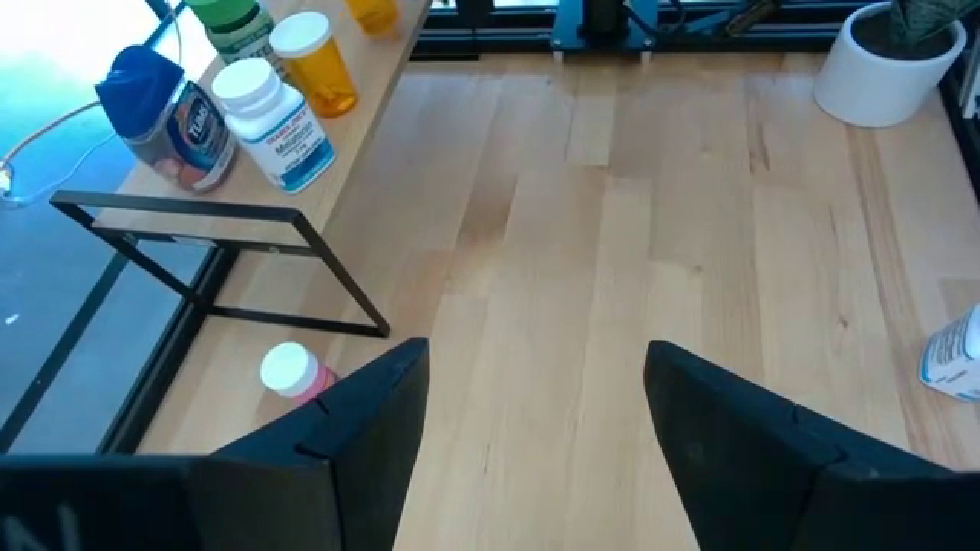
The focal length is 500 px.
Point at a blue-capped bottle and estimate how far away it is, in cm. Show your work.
Location: (161, 112)
Edges: (134, 152), (200, 89)
Size in pixels = sqrt((200 - 134)^2 + (152 - 89)^2) = 91 px
Real size ≈ 6.3 cm
Depth = focal length * real size / size in pixels = 500 * 6.3 / 91 = 34.6 cm
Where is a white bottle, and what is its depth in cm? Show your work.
Location: (270, 120)
Edges: (242, 145), (302, 96)
Size in pixels = sqrt((302 - 242)^2 + (145 - 96)^2) = 77 px
Real size ≈ 5.0 cm
Depth = focal length * real size / size in pixels = 500 * 5.0 / 77 = 32.5 cm
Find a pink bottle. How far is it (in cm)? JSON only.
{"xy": [297, 377], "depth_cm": 36.5}
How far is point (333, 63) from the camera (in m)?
0.370
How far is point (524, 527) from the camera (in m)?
0.360
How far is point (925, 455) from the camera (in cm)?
34.9
